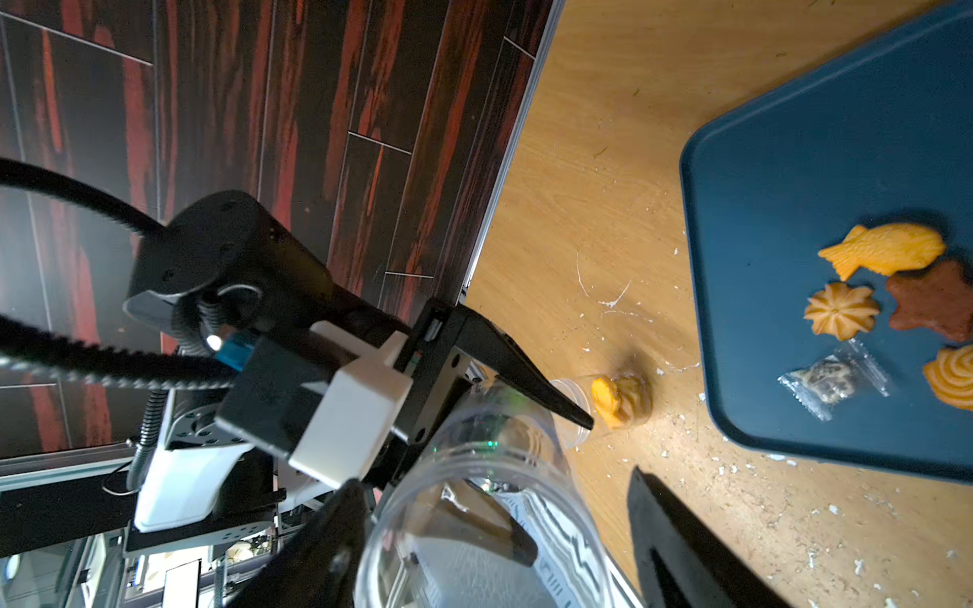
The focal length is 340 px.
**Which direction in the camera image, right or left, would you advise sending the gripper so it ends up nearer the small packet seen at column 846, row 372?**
right

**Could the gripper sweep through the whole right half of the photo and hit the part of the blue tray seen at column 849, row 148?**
yes

